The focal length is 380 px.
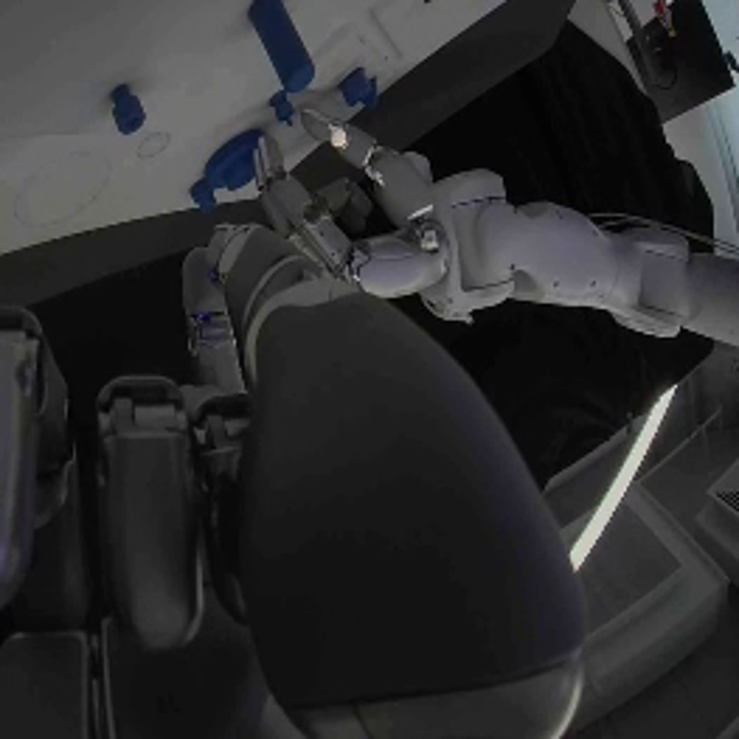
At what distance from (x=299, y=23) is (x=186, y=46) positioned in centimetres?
7.9

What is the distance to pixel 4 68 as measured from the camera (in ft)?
0.214

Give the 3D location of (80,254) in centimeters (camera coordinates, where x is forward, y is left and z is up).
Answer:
(24.0, 23.1, 7.5)

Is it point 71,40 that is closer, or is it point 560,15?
point 71,40

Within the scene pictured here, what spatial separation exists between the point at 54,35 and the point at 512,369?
1307 mm

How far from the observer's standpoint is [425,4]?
22.5 centimetres

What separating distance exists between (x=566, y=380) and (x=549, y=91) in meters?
0.831

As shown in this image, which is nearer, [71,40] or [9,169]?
[71,40]

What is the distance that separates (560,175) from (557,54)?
378 millimetres

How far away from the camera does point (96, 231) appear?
0.758 feet

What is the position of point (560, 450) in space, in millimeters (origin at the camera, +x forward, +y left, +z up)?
(1343, -722, -244)

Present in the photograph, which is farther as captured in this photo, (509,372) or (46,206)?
(509,372)

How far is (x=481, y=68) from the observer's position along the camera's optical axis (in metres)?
0.500

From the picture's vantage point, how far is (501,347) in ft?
4.009

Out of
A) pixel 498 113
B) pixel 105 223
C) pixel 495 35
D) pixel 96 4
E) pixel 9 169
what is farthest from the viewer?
pixel 498 113

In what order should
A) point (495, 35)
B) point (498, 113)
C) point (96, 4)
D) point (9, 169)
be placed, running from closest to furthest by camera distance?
1. point (96, 4)
2. point (9, 169)
3. point (495, 35)
4. point (498, 113)

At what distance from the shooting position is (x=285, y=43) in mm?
133

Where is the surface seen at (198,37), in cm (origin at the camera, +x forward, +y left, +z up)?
(12.5, 6.8, 11.4)

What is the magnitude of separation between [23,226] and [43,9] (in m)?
0.143

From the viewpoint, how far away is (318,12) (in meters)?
0.178

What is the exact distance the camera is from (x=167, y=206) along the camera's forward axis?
0.277 meters

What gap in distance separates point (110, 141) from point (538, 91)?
1437mm

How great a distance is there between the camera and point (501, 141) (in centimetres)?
115.2
